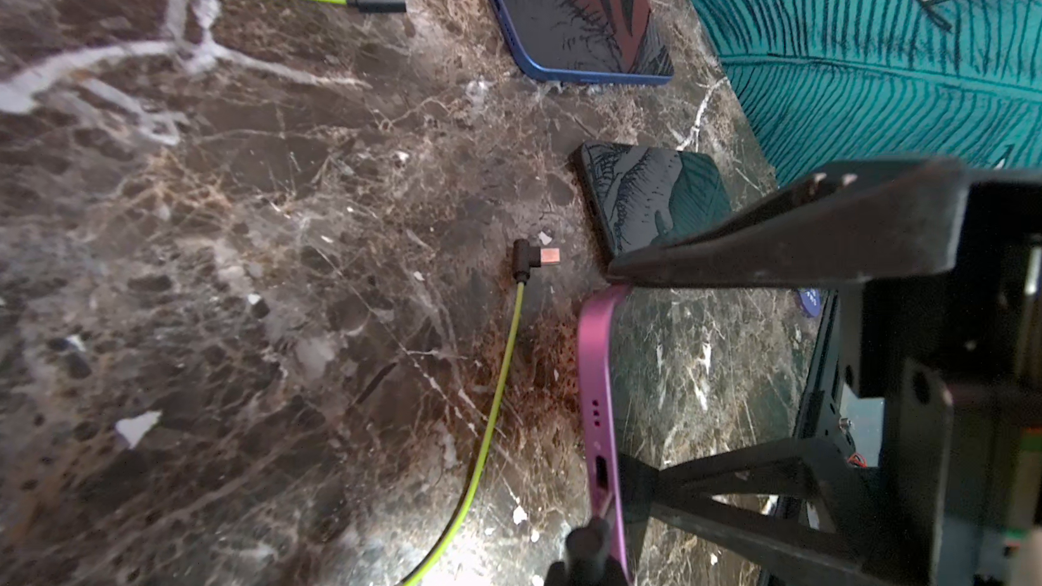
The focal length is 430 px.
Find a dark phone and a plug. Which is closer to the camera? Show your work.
Dark phone: at (656, 191), depth ~ 26.6 cm
Plug: at (529, 254), depth ~ 18.4 cm
Compare the depths: 18.4 < 26.6
Answer: plug
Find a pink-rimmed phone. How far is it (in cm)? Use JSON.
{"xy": [593, 313], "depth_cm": 10.8}
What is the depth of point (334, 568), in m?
0.121
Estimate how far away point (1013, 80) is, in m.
0.362
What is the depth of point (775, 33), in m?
0.428
